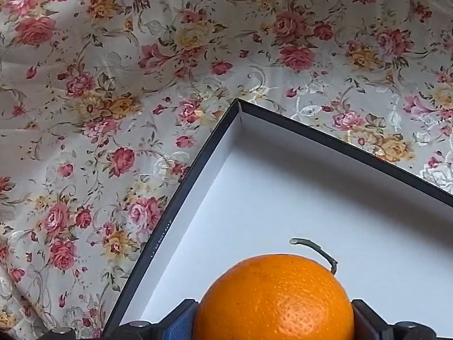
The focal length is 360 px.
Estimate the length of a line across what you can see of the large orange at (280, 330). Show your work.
True size ~ 5.7 cm
Edge pixels: (193, 330), (354, 330)
Apparent size = 354 - 193 = 161 px
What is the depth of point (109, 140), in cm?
27.5
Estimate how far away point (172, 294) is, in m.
0.235
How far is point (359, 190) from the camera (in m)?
0.254
